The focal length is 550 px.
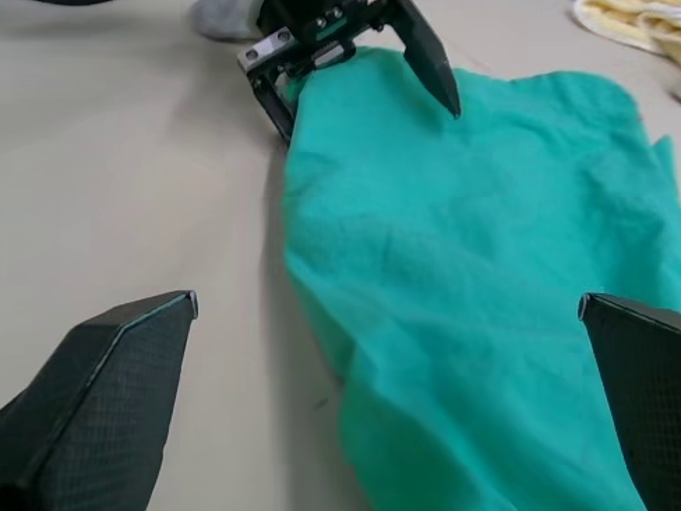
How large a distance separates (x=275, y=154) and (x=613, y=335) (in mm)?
245

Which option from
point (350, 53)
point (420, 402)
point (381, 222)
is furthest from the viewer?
point (350, 53)

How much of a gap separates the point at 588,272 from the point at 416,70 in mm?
143

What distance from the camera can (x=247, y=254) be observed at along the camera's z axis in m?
0.245

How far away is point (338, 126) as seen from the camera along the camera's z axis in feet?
0.932

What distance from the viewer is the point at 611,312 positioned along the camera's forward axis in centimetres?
9.1

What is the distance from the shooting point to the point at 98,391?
0.066 meters

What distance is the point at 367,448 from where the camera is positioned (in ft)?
0.537

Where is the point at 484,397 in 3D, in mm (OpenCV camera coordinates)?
(45, 44, 168)

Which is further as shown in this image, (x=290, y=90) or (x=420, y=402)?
(x=290, y=90)

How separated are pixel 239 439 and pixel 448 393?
69 millimetres

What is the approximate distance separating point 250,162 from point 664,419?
0.255 m

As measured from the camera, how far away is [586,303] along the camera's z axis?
10.2 centimetres

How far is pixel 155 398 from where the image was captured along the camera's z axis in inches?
3.28

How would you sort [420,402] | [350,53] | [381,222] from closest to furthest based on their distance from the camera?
[420,402], [381,222], [350,53]

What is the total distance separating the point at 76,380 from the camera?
0.065m

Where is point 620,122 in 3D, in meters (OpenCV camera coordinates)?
(0.185, -0.088, 0.356)

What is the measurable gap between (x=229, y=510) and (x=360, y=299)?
0.082 metres

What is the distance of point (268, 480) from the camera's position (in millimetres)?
170

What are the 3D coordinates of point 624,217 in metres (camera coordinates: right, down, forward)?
(0.145, -0.020, 0.273)

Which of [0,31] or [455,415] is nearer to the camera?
[455,415]

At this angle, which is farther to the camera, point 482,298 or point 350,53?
point 350,53

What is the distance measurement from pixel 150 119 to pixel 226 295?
14.3 cm
